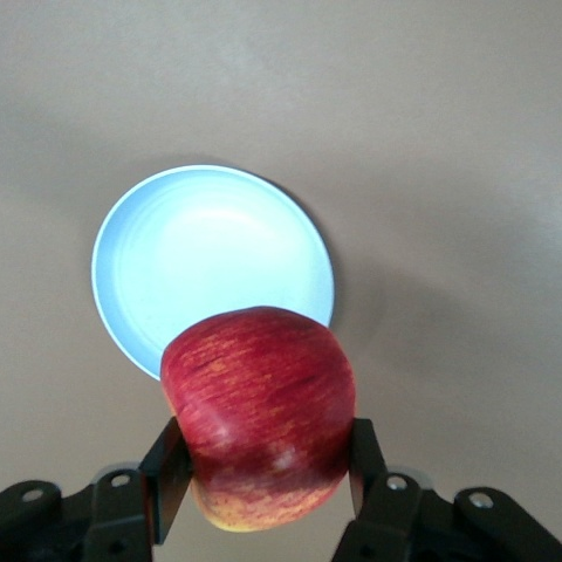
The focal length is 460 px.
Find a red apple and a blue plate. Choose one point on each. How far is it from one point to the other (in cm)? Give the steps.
Red apple: pixel (261, 415), depth ≈ 12.8 cm
Blue plate: pixel (203, 264), depth ≈ 38.2 cm
Gap across the image ≈ 8.9 cm
Depth gap = 38.2 − 12.8 = 25.4 cm
Straight-line distance = √(gap across the image² + depth gap²) = √(8.9² + 25.4²) = 26.9 cm
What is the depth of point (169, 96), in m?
0.350
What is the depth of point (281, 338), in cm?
14.3
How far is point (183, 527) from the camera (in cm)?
48.9
